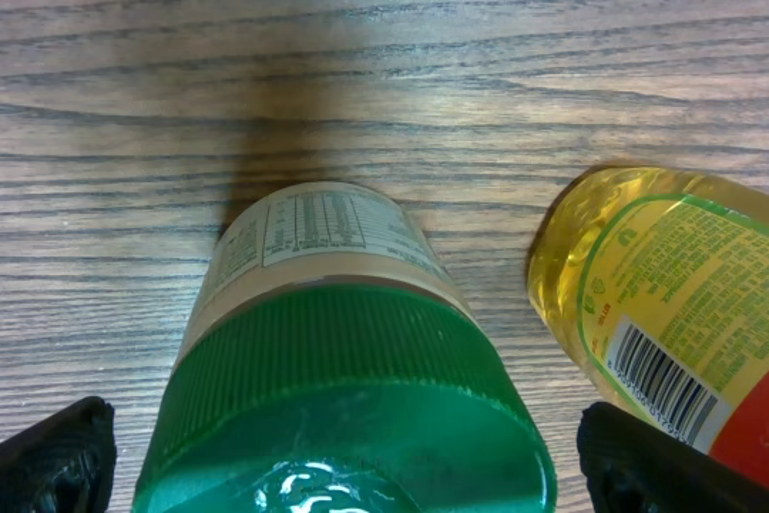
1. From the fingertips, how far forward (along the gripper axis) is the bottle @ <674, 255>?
2.2 centimetres.
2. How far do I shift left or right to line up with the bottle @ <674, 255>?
Roughly 7.1 centimetres right.
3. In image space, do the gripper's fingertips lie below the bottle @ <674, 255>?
Yes.
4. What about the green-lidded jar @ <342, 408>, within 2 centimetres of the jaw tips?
No.
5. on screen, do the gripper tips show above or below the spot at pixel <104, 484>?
In the photo, the gripper tips are above the spot at pixel <104, 484>.
